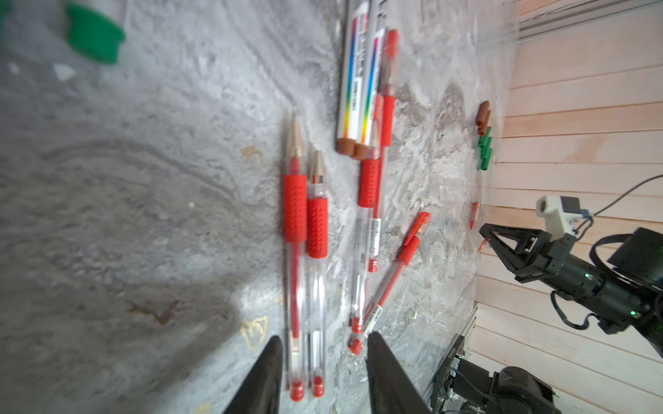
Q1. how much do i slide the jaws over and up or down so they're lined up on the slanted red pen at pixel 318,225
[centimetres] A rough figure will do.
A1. Left: 0 cm, up: 3 cm.

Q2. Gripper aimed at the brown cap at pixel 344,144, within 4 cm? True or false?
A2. False.

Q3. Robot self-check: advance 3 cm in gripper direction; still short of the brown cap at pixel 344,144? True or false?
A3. True.

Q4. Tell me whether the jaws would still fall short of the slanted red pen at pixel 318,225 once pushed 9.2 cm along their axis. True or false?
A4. False.

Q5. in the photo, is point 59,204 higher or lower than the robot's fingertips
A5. Higher.

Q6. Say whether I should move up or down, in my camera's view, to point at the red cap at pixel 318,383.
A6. Down.

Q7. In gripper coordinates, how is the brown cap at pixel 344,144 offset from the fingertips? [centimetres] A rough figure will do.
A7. Right: 1 cm, up: 6 cm, forward: 6 cm.

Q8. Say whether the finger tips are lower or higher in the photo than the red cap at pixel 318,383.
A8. Higher.

